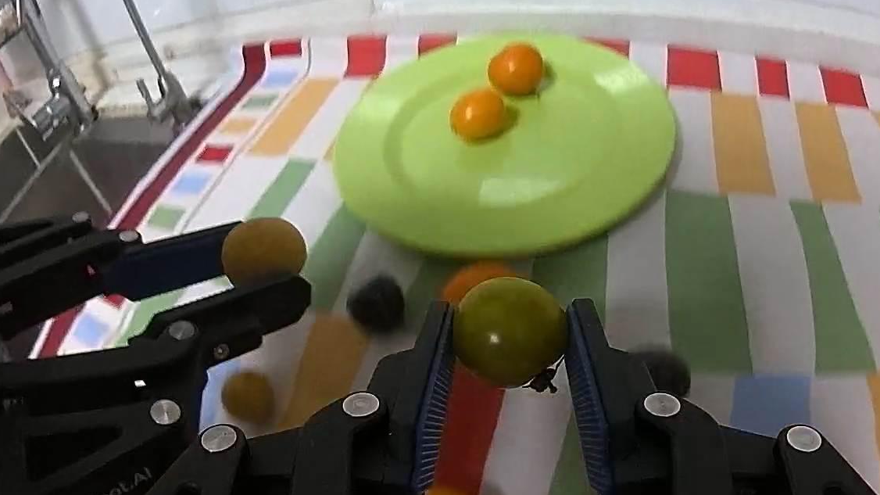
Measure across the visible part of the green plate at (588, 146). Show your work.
Actual size ≈ 21.4 cm
Edge pixels: (334, 152), (674, 138)
Size in pixels = √((674 - 334)² + (152 - 138)²) = 340 px
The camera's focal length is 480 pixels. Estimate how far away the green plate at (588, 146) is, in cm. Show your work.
Distance from the camera = focal length × actual size / size in pixels = 480 × 21.4 / 340 = 30.2 cm
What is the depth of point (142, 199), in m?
0.32
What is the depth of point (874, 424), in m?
0.15
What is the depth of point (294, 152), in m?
0.34
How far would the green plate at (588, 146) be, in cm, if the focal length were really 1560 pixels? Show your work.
Distance from the camera = focal length × actual size / size in pixels = 1560 × 21.4 / 340 = 98.2 cm
